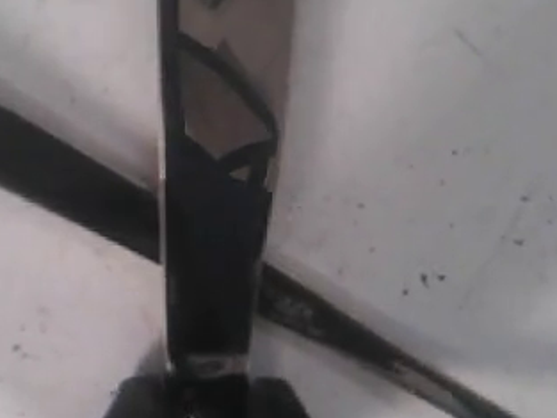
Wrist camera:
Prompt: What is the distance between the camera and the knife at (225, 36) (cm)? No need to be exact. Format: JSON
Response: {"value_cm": 11}

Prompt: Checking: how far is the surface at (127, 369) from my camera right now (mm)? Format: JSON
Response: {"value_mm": 119}

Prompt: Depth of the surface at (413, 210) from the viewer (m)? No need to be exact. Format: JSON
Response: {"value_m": 0.12}

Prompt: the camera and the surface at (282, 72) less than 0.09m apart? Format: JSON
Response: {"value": false}

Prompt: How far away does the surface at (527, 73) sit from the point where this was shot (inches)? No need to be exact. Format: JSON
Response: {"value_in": 5}

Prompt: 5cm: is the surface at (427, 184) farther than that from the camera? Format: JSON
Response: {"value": true}

